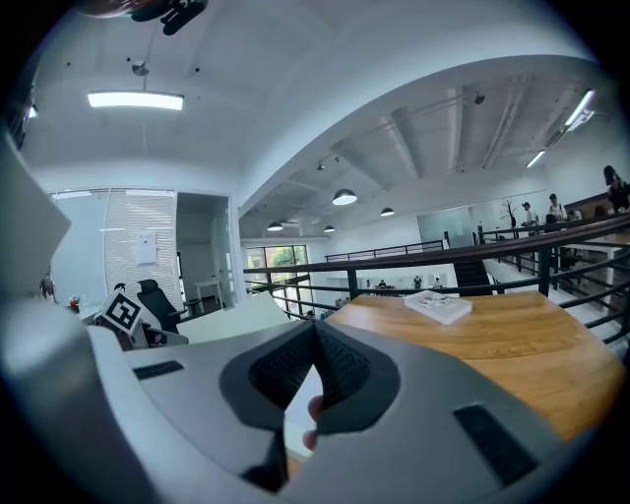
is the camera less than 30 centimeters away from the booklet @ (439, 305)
no
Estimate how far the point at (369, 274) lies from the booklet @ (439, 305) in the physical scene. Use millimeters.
7359 millimeters
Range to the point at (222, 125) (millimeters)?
Roughly 2006 millimeters.
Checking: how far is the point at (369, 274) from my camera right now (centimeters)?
That's 736.8 centimeters.
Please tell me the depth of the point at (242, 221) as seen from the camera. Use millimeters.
Around 5487 millimeters.
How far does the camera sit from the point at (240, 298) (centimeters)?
237.1 centimeters, roughly.
